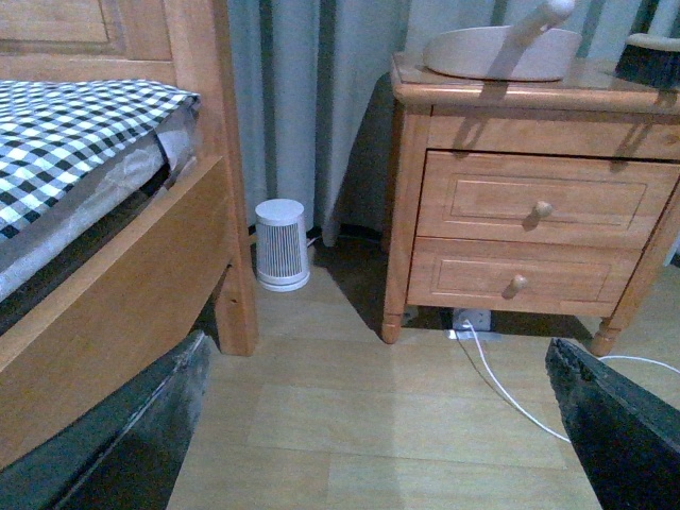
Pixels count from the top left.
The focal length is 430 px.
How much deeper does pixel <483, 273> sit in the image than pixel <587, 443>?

67.5 cm

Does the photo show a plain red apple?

no

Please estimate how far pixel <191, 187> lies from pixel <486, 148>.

42.6 cm

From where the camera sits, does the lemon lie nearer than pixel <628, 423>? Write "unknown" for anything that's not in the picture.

unknown

